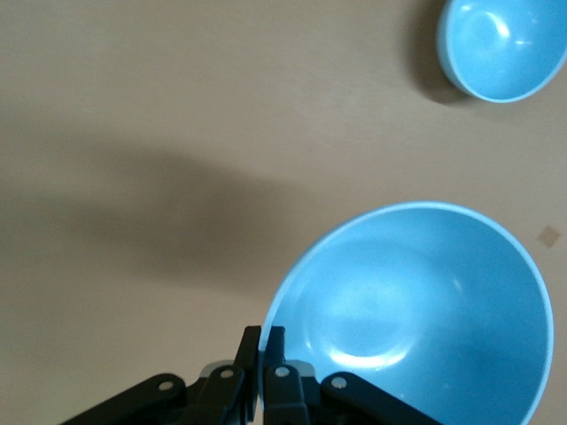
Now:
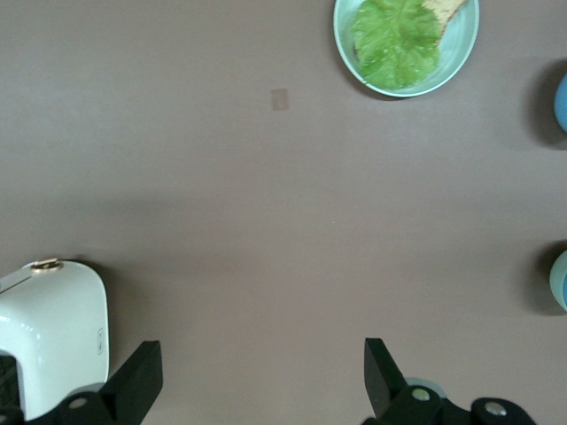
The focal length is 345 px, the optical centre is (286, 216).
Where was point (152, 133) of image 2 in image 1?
out of view
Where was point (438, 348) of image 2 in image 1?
[222, 327]
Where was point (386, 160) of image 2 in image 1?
[187, 34]
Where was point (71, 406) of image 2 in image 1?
on the gripper
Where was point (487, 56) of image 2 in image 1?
out of view
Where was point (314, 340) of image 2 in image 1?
[39, 281]
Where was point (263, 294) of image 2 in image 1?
out of view
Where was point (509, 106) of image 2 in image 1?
[382, 12]
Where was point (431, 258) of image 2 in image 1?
[230, 203]
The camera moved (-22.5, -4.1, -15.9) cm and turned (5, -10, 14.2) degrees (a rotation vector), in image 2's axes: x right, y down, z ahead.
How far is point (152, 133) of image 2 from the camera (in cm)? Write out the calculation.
Same point in image 1: out of view, so can't triangulate
Depth ≈ 49.9 cm
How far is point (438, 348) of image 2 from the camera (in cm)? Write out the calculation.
Same point in image 1: (222, 327)
Lens distortion: small
Without the rotation = (222, 327) rotated by (-5, 10, -14.2) degrees = (315, 365)
Disparity in x = 315 - 438 = -123 px
Pixels from centre = 315 - 286 = 29 px
Depth = (focal length * move right - pixels from centre * move ahead) / disparity = (345 * (-22.5) - 29 * (-15.9)) / (-123) = (-7762.5 - (-461.1)) / (-123) = -7301.4 / (-123) = 59.4 cm
